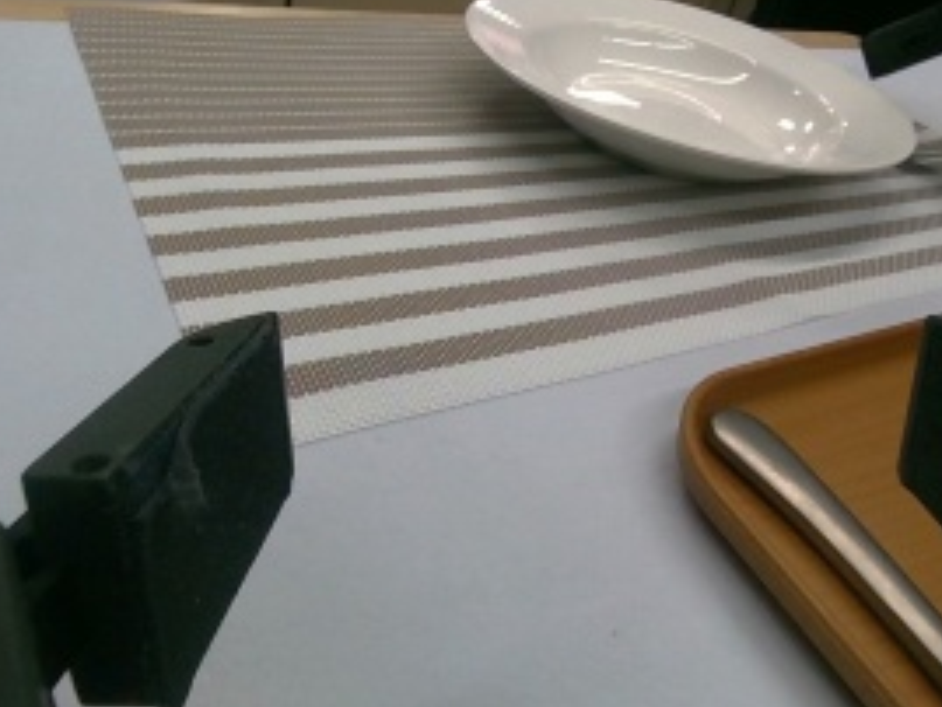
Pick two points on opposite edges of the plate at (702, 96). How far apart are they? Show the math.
Actual span ≈ 19.5 cm
Edges: (467, 19), (899, 163)
Apparent span = √((899 − 467)² + (163 − 19)²) = 455 px
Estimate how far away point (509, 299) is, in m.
0.24
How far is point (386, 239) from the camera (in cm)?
25.0
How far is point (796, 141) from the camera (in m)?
0.37
